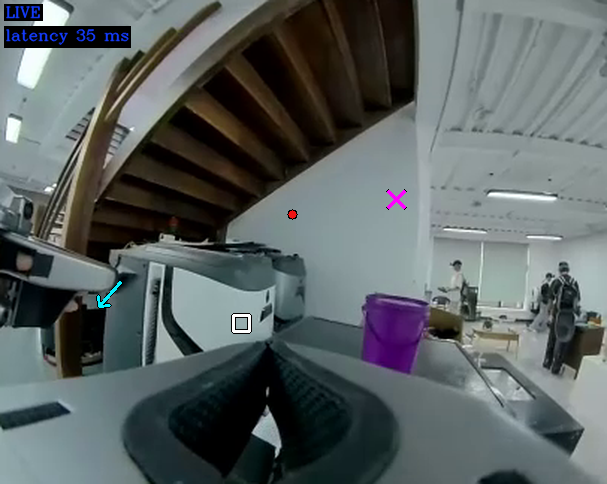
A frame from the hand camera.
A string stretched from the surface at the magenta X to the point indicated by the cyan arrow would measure 2.62 meters.
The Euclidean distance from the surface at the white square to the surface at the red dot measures 1.38 meters.
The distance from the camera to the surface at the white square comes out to 0.74 meters.
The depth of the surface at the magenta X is 1.80 meters.
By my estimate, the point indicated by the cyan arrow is 1.38 meters from the camera.
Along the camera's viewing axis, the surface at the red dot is 2.02 meters out.
